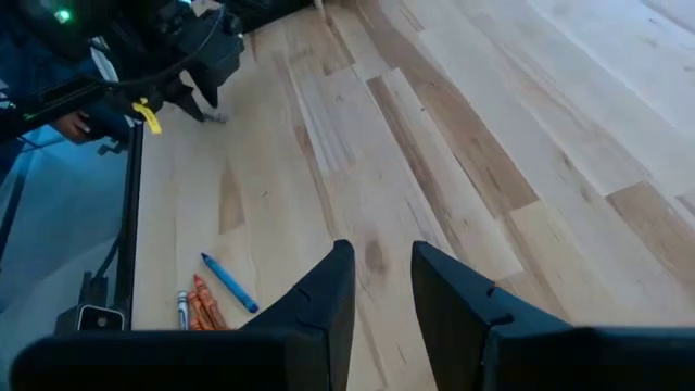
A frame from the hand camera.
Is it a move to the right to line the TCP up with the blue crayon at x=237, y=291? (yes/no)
No.

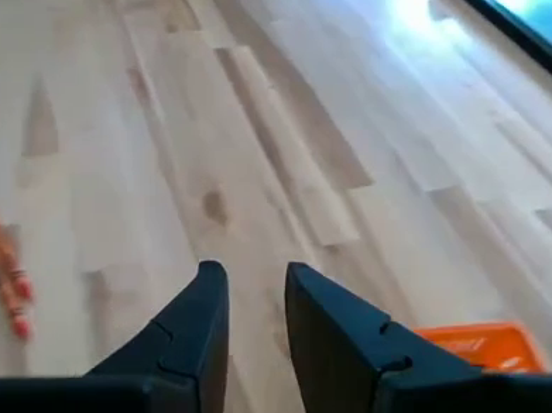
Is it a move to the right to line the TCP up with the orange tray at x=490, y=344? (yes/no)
Yes.

